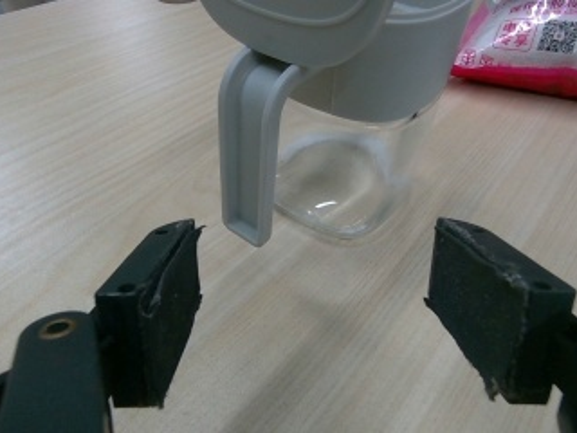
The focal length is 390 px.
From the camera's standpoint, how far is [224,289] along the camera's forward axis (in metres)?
0.171

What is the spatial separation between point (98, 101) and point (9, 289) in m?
0.155

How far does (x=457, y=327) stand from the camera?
89 mm

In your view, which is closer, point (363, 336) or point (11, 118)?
point (363, 336)

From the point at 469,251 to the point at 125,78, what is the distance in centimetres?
29.2

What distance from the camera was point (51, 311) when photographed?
16.1 cm

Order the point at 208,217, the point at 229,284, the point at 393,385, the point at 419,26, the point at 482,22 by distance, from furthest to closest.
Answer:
the point at 482,22, the point at 208,217, the point at 229,284, the point at 393,385, the point at 419,26

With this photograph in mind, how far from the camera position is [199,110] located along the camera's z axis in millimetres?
269

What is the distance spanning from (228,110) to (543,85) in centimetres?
26.4

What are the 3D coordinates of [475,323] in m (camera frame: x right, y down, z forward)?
(0.039, 0.022, 0.081)

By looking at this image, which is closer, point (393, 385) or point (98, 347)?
point (98, 347)

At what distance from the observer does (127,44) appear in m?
0.340

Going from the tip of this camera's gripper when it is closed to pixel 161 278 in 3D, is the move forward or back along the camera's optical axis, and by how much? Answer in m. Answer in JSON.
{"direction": "back", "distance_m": 0.038}

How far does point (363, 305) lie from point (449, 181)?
0.337 feet

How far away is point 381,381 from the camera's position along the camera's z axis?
145mm

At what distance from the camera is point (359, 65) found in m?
0.126

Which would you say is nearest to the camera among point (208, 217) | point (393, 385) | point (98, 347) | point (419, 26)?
point (98, 347)

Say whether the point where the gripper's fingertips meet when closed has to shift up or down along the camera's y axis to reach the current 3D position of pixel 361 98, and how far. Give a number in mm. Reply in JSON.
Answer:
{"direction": "up", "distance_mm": 48}

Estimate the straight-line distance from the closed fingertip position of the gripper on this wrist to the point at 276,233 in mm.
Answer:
82

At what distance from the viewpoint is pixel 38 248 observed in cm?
18.3

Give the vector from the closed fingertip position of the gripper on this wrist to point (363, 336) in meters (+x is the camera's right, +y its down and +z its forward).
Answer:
(0.021, 0.041, 0.044)

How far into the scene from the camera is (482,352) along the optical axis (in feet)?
0.260

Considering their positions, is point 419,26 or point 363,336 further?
point 363,336

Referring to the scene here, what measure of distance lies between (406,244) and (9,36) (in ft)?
1.258

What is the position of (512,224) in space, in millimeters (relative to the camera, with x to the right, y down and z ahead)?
(117, 4, 204)

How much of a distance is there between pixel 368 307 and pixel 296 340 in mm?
34

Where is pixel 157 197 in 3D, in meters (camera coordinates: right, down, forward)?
(-0.070, -0.010, 0.209)
